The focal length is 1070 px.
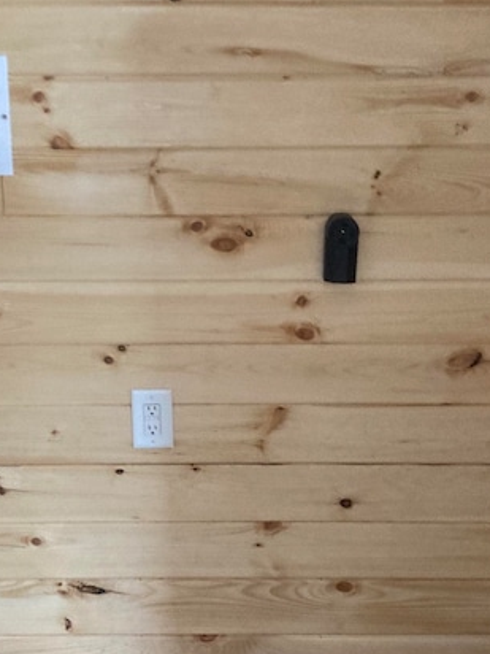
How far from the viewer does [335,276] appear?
2.05m

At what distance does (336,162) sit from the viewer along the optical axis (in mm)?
2034

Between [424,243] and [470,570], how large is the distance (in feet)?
2.28

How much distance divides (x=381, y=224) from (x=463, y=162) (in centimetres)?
19

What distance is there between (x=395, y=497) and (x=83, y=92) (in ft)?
3.32

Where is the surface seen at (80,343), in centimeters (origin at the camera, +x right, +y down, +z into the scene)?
(-33, 3, 212)

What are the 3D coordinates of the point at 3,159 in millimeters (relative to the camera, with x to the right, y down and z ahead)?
(-457, -317, 2027)

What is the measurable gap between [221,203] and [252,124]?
0.16 metres

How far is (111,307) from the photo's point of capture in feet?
6.90

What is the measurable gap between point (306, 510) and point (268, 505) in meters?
0.08

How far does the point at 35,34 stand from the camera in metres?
1.98

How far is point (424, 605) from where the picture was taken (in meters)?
2.25

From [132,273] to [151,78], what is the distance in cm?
37

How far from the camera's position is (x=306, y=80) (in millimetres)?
1998

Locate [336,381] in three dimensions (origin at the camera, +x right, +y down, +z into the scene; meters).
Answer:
(0.18, 0.11, 2.14)

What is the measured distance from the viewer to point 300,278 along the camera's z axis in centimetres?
209

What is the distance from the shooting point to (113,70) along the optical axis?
1.99 meters

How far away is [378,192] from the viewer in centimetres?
205
